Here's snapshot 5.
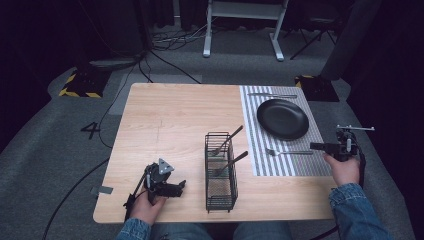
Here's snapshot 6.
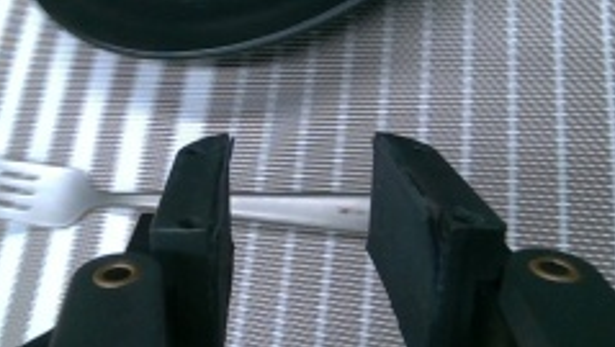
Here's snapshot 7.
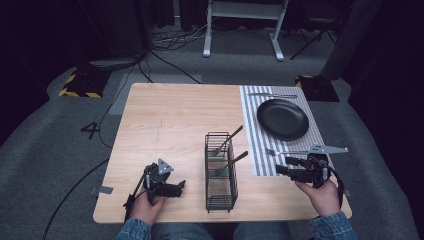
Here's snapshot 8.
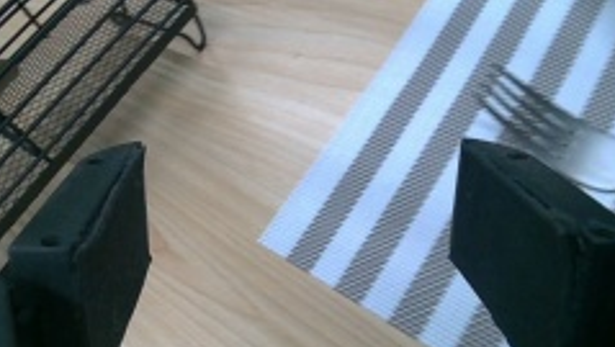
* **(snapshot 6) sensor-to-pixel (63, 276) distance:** 19.7 centimeters
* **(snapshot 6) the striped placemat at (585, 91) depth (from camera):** 16.7 centimeters
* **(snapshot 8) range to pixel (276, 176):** 24.1 centimeters
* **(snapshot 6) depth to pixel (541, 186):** 16.3 centimeters
